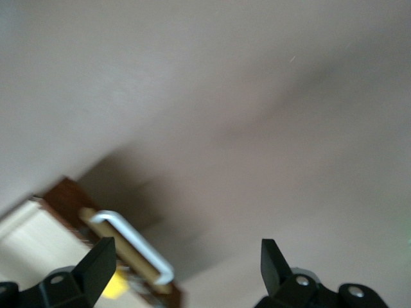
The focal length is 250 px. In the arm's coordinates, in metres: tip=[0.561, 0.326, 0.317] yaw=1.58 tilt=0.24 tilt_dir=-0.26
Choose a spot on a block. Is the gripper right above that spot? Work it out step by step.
Block: pixel (114, 285)
Where the gripper would land: (210, 128)
Gap right in the picture ≈ -0.155 m
Gap up in the picture ≈ -0.229 m
Picture right, in the arm's axes = (cos(yaw), sin(yaw)) = (cos(1.58), sin(1.58)) = (-0.009, 1.000)
Picture up, in the arm's axes = (-sin(yaw), cos(yaw)) = (-1.000, -0.009)
Move = gap right * picture right + gap up * picture up = -0.155 * (-0.009, 1.000) + (-0.229) * (-1.000, -0.009) = (0.230, -0.153) m
Target = tip + move = (0.561, 0.326) + (0.230, -0.153) = (0.791, 0.173) m
Length of the move = sqrt(0.230^2 + (-0.153)^2) = 0.276 m
Lined up (within 0.02 m)? 0.276 >= 0.02, so no
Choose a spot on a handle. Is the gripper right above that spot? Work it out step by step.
Handle: pixel (139, 243)
Where the gripper would land: (210, 128)
Gap right in the picture ≈ -0.111 m
Gap up in the picture ≈ -0.157 m
Picture right, in the arm's axes = (cos(yaw), sin(yaw)) = (cos(1.58), sin(1.58)) = (-0.009, 1.000)
Picture up, in the arm's axes = (-sin(yaw), cos(yaw)) = (-1.000, -0.009)
Move = gap right * picture right + gap up * picture up = -0.111 * (-0.009, 1.000) + (-0.157) * (-1.000, -0.009) = (0.158, -0.110) m
Target = tip + move = (0.561, 0.326) + (0.158, -0.110) = (0.719, 0.216) m
Length of the move = sqrt(0.158^2 + (-0.110)^2) = 0.193 m
Lined up (within 0.02 m)? 0.193 >= 0.02, so no
